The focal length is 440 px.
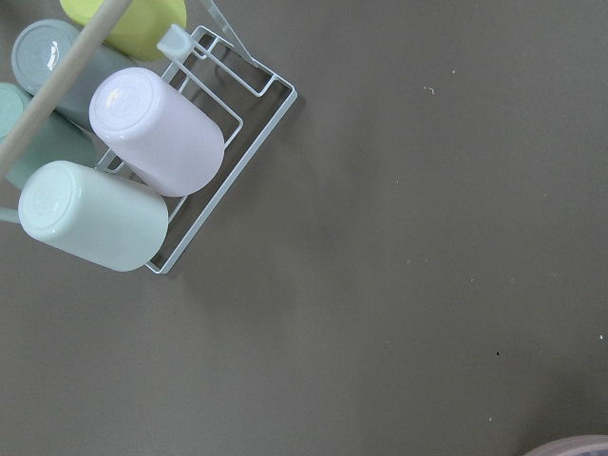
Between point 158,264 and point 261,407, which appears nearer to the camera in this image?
point 261,407

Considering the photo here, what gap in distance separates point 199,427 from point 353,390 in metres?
0.152

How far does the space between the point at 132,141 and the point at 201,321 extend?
203 mm

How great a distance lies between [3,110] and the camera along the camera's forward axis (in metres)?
0.318

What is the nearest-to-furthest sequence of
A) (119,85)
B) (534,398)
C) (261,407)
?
1. (119,85)
2. (534,398)
3. (261,407)

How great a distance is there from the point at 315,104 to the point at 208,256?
0.183m

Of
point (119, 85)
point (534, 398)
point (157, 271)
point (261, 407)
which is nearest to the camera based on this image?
point (119, 85)

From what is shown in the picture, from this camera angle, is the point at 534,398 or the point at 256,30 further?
the point at 256,30

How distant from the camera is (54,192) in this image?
294 millimetres

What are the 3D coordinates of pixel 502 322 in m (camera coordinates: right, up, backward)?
(0.167, -0.078, -0.373)

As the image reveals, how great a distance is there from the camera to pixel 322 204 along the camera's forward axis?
419 mm

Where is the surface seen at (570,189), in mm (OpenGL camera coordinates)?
(226, 35, -374)

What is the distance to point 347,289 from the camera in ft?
1.326

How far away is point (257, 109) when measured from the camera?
0.443m

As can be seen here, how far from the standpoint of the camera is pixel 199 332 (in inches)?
16.91

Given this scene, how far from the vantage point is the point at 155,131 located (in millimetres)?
295

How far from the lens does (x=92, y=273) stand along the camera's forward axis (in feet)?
1.519

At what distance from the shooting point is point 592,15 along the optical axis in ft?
1.271

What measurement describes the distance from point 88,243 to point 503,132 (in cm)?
35.1

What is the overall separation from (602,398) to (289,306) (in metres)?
0.268

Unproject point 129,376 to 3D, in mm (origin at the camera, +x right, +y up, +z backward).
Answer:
(-174, -146, -440)

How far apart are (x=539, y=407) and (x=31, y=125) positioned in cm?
43.7

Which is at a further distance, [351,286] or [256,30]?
[256,30]
